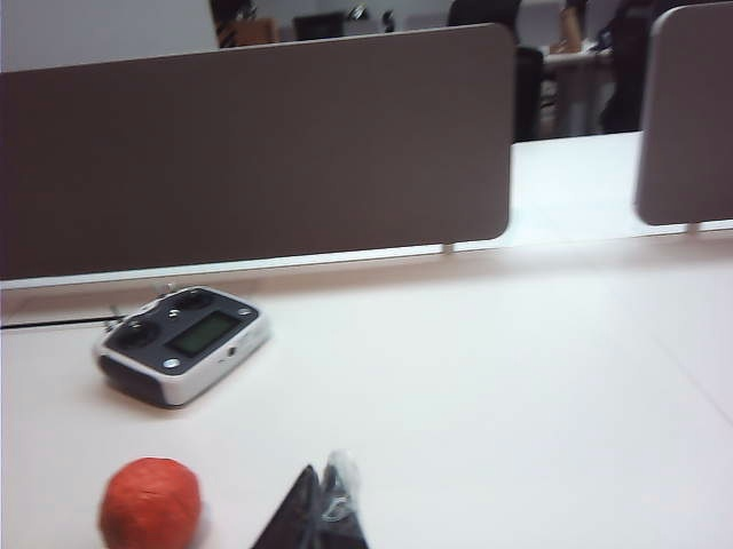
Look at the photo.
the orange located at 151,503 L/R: Left.
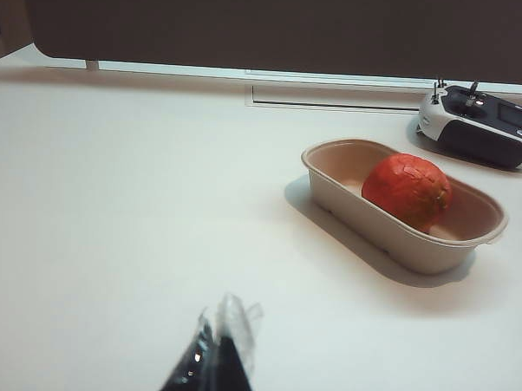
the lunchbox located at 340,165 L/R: Right.
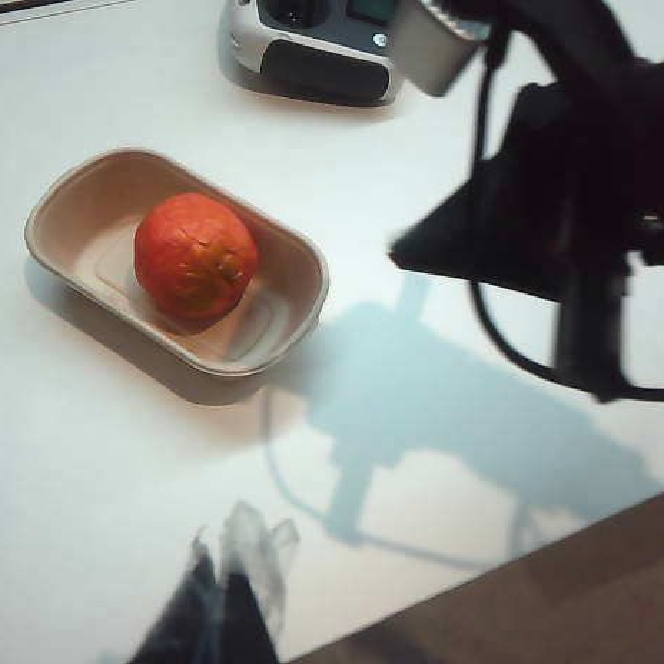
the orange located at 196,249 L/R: Left.
